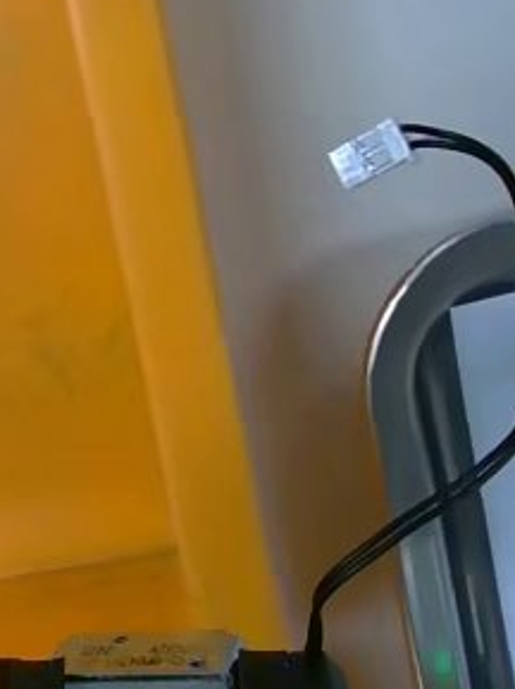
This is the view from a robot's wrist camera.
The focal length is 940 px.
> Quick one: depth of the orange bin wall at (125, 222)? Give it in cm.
16.9
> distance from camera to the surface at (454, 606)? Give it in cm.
24.0
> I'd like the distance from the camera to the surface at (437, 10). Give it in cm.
22.8
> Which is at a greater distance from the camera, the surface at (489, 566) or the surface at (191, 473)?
surface at (489, 566)
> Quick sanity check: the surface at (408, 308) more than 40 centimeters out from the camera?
No
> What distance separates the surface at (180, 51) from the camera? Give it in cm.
22.6
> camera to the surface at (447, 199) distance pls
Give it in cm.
24.1
